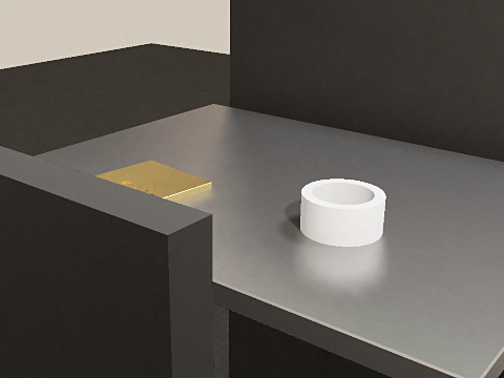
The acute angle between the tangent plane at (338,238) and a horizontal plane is 90 deg.
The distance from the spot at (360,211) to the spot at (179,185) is 0.287 m.
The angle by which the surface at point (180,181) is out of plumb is 90 deg.
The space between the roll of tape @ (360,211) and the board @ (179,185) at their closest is 0.165 m.
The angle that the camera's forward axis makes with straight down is 69 deg.
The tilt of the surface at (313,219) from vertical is 0 deg.
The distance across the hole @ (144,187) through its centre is 0.030 m.
